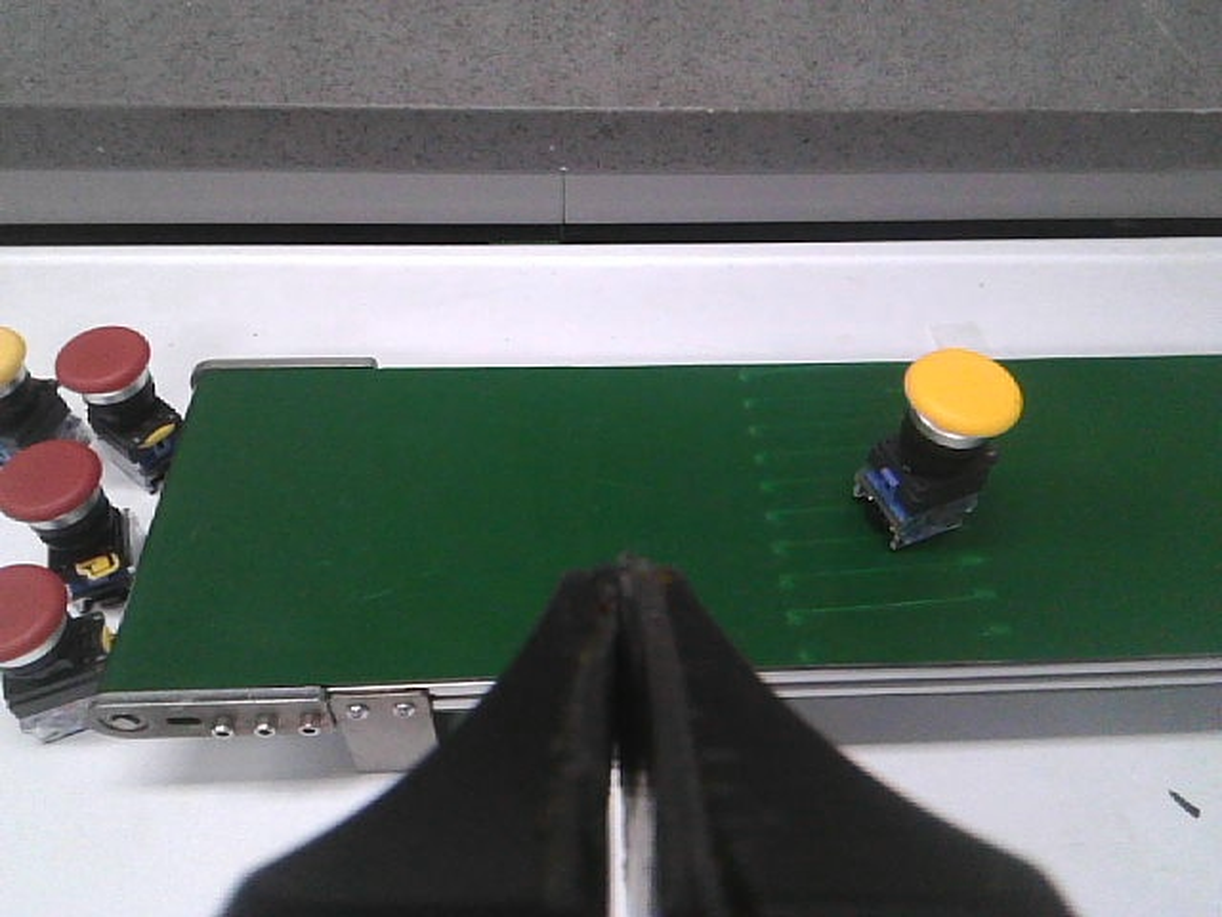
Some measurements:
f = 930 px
The gripper's maximum opening is 20 mm. Is the red button at (100, 362) narrow enough to go between the fingers?
(A) No (B) Yes
(A)
To place the red button at (100, 362) at the yellow button at (961, 390), which direction across the image would it travel, left or right?
(A) right (B) left
(A)
Given a 90 mm finger opening, is the yellow button at (961, 390) narrow enough?
(A) No (B) Yes
(B)
